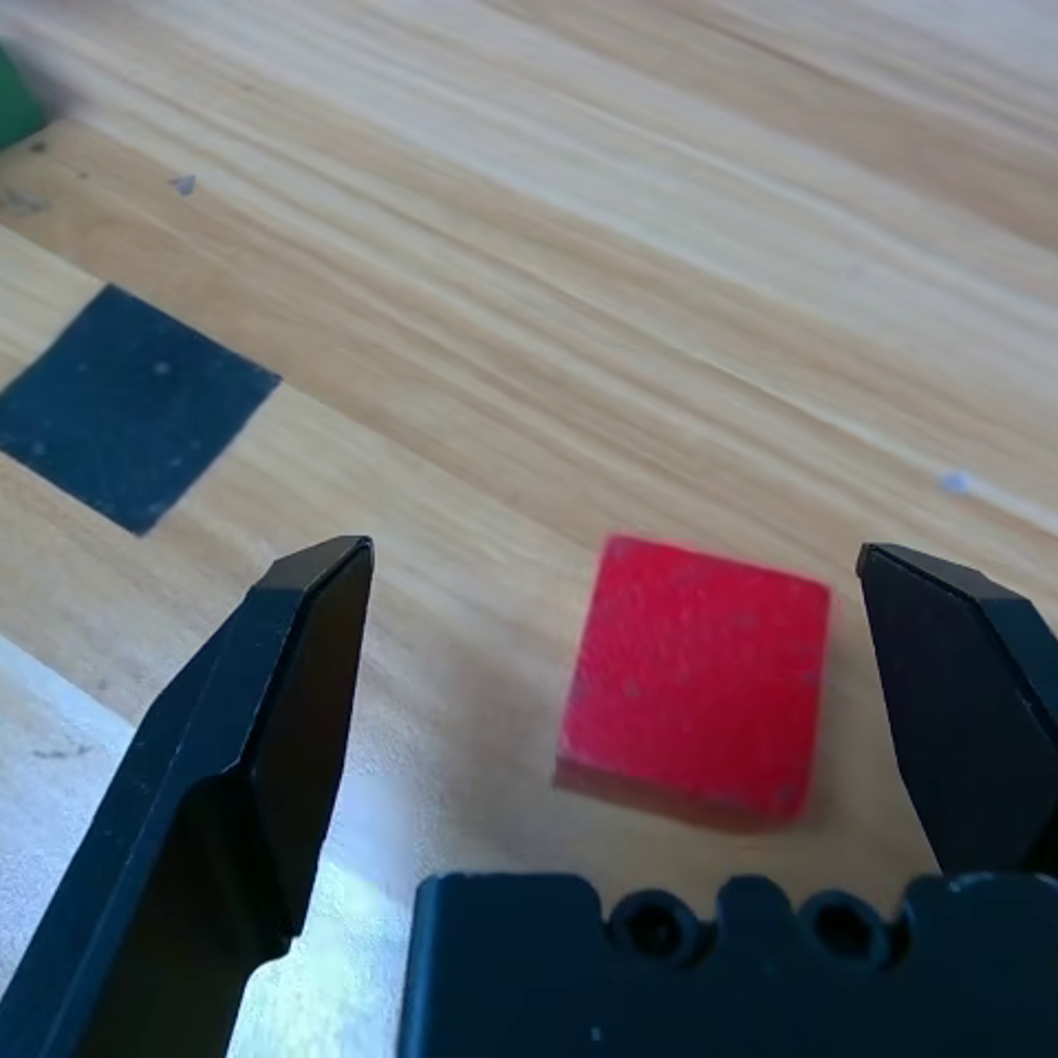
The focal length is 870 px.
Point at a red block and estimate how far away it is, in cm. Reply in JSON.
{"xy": [695, 693], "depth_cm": 16.2}
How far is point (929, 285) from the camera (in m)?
0.214
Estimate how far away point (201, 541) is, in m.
0.187
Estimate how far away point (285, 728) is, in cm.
8.7
